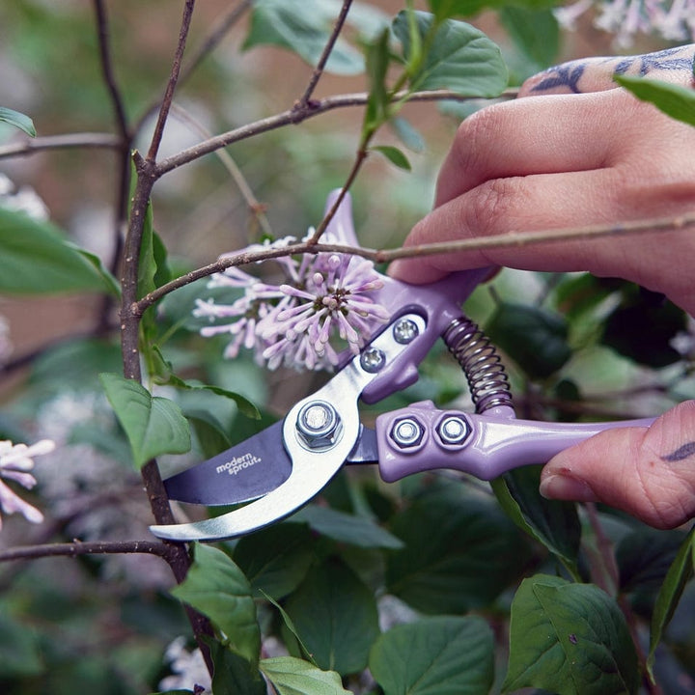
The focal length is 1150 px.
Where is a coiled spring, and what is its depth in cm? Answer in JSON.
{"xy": [479, 364], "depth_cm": 31.2}
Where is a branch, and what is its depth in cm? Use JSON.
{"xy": [295, 119], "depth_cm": 31.3}
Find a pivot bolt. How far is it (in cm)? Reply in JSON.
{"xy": [319, 425], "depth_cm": 30.4}
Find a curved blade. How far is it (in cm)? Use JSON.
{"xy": [298, 478], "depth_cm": 29.8}
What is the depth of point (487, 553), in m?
0.360
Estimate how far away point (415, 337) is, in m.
0.316
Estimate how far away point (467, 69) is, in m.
0.292
